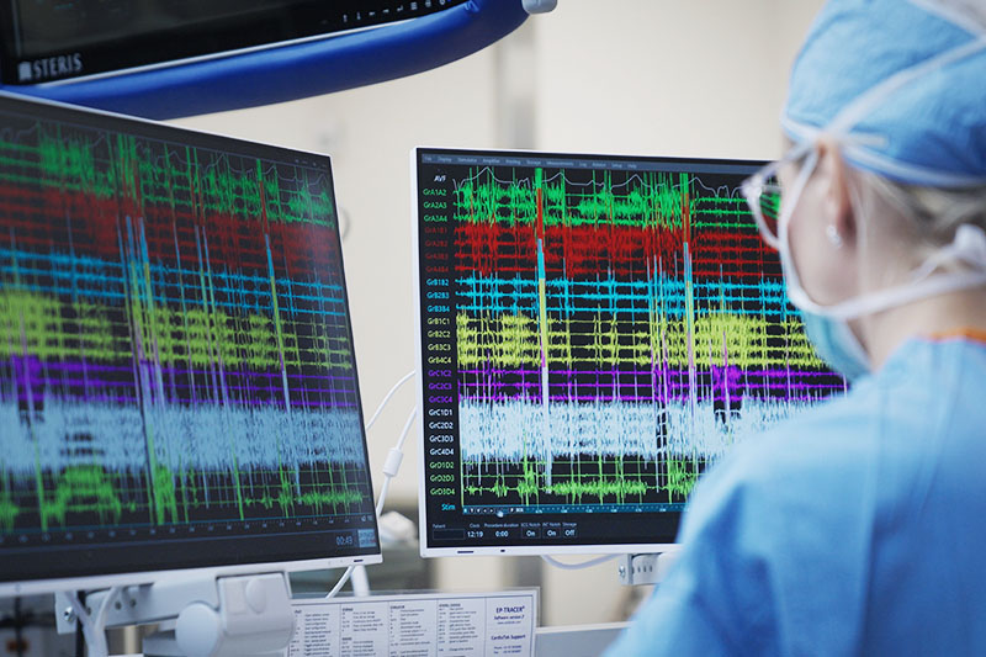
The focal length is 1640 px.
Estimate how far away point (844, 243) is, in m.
0.960
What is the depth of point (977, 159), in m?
0.909
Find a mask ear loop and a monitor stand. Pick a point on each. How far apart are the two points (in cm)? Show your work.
Mask ear loop: at (785, 234), depth ≈ 101.2 cm
Monitor stand: at (196, 614), depth ≈ 107.4 cm
Gap in the image plane ≈ 44.8 cm
Depth gap = 107.4 − 101.2 = 6.2 cm
Distance = √(gap in the image plane² + depth gap²) = √(44.8² + 6.2²) = 45.2 cm
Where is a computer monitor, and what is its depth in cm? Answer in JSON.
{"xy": [589, 344], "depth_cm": 135.0}
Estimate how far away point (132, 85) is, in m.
1.338
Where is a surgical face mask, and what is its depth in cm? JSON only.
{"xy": [817, 322], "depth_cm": 105.4}
